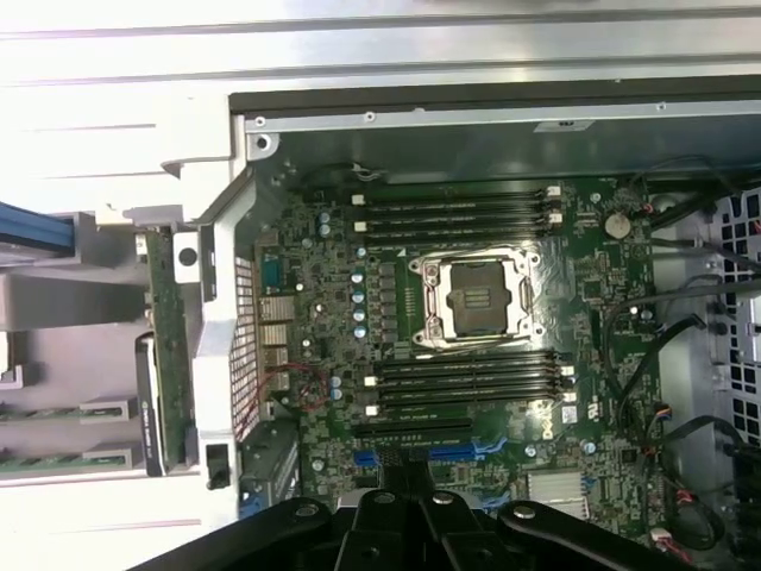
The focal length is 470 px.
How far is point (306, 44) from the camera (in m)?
0.385
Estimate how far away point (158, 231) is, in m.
0.313
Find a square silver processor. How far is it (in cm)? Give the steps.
Pixel: (477, 290)
Opposite edges: (425, 300), (533, 295)
Size in the image = sqrt((533 - 425)^2 + (300 - 295)^2) = 108 px
Real size: about 8.3 cm
Depth = focal length * real size / size in the image = 470 * 8.3 / 108 = 36.1 cm
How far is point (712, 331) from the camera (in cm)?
38.0
